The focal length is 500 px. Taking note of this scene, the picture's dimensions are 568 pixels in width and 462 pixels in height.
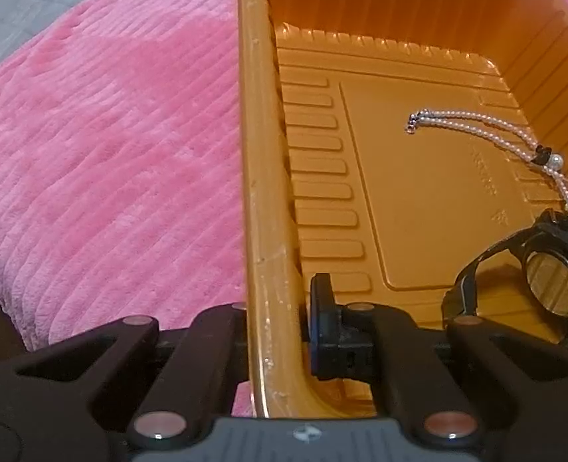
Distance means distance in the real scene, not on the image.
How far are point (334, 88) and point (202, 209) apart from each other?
0.10 m

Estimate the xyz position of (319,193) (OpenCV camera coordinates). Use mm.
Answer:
(15, -16, 204)

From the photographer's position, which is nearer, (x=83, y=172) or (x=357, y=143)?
(x=357, y=143)

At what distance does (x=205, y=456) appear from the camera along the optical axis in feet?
0.19

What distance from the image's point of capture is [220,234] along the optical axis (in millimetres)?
258

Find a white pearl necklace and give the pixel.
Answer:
[491,131]

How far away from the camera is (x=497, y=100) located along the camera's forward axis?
0.871 ft

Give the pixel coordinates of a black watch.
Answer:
(558, 280)

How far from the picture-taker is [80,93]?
14.36 inches

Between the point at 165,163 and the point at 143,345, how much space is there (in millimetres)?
225

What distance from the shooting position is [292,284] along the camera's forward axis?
0.11 m

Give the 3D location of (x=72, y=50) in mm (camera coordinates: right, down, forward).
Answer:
(-202, -163, 413)

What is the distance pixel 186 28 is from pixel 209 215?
8.25 inches

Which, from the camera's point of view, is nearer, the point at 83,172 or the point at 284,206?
the point at 284,206

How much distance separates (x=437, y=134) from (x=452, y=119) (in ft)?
0.06

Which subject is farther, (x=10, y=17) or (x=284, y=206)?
(x=10, y=17)

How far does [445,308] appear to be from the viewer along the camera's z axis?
0.18m

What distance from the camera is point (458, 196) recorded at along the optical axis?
0.714 ft

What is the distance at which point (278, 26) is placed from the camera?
0.26m

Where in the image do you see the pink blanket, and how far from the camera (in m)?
[86,113], 0.345 m

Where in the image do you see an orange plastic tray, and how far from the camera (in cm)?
(266, 154), 13.3 cm
